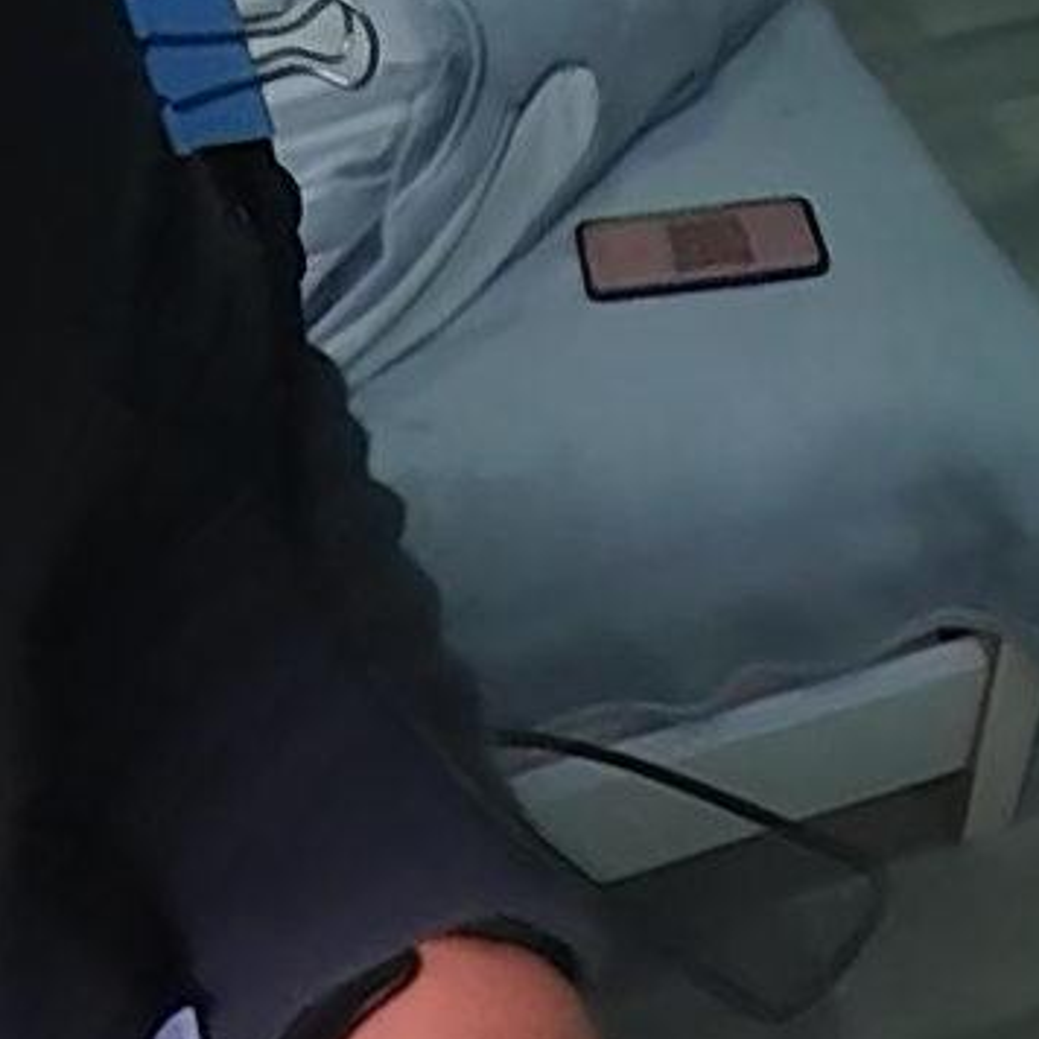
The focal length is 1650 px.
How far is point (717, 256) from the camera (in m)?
1.085
